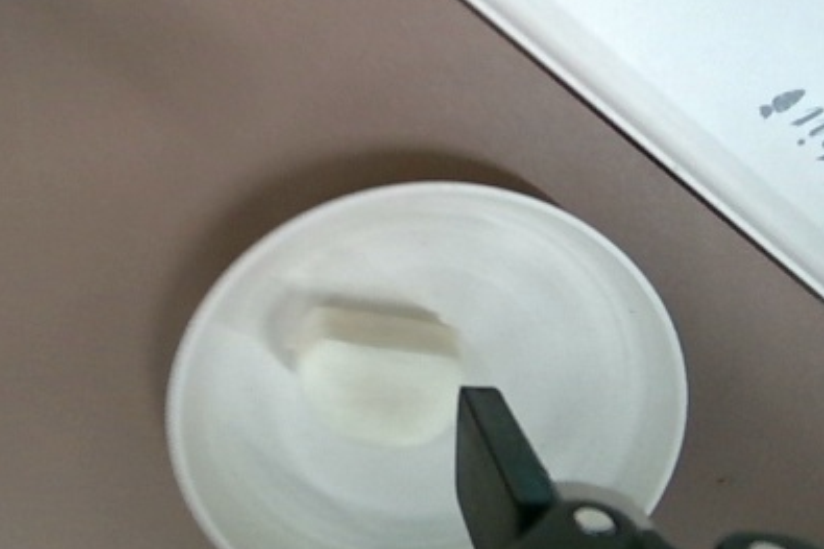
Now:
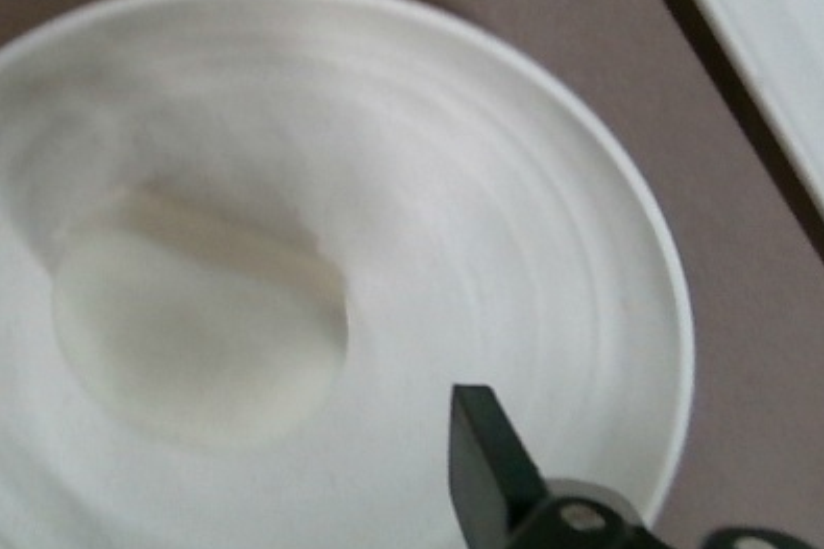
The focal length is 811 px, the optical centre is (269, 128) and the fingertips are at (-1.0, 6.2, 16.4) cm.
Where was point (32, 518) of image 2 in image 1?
[299, 509]
